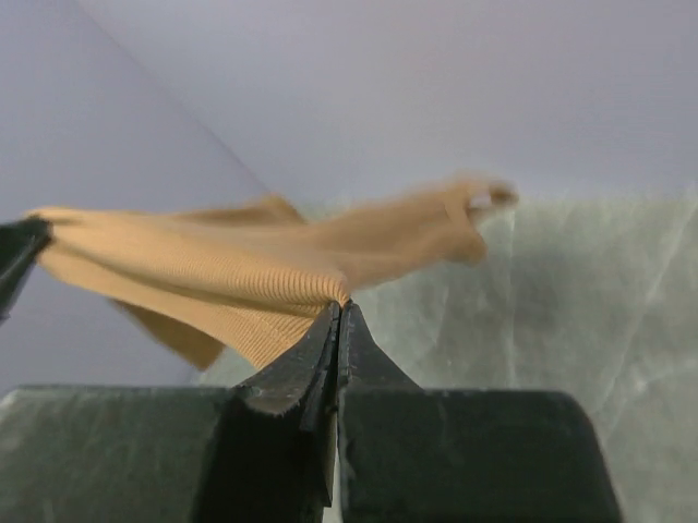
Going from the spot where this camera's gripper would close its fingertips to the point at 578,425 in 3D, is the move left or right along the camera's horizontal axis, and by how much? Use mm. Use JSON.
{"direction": "right", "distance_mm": 22}

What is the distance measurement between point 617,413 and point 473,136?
41.2 cm

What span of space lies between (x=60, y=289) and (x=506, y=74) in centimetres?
76.1

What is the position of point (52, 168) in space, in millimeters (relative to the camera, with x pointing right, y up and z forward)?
(-499, 149, 694)

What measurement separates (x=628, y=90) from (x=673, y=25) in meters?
0.084

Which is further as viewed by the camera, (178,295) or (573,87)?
(573,87)

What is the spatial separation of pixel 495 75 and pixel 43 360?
813 millimetres

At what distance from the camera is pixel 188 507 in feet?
0.095

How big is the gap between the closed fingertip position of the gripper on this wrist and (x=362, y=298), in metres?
0.556

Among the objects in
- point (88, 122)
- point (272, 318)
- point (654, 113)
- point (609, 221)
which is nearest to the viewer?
point (272, 318)

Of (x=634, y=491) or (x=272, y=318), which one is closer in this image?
(x=272, y=318)

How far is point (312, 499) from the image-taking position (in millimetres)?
74

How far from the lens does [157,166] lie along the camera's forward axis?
835 millimetres

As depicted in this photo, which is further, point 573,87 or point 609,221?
point 609,221

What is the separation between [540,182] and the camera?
0.636m

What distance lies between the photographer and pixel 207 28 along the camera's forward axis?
63.2 cm

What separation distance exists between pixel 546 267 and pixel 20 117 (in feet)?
2.663

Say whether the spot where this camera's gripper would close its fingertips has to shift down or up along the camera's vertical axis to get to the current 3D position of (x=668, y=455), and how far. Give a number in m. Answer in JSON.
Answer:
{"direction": "down", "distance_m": 0.175}

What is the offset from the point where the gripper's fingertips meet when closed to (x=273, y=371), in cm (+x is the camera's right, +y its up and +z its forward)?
(-1.2, -0.4, -6.2)

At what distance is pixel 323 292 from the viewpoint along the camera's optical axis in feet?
0.522

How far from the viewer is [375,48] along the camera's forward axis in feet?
1.835

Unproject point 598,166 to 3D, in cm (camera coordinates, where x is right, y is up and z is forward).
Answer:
(34.0, 13.2, 60.1)

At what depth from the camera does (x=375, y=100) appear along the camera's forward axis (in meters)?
0.648

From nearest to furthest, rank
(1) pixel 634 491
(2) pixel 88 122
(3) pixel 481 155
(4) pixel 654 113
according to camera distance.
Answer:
(1) pixel 634 491
(4) pixel 654 113
(3) pixel 481 155
(2) pixel 88 122

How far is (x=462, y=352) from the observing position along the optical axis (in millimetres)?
573

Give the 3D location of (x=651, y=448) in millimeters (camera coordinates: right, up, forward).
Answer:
(294, -189, 424)

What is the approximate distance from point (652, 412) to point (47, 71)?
956 mm
